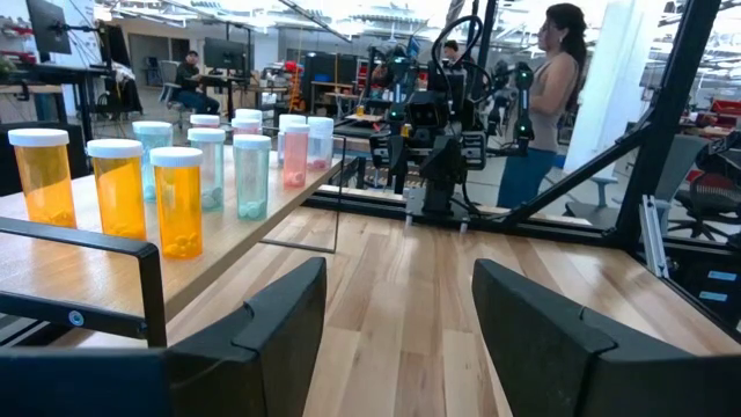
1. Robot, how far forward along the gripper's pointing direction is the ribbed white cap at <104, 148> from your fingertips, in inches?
Approximately 4.2 inches.
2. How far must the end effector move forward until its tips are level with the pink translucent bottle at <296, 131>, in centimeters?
Approximately 28.7 centimeters.
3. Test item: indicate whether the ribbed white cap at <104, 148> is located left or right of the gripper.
Left.
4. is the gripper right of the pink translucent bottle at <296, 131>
Yes.
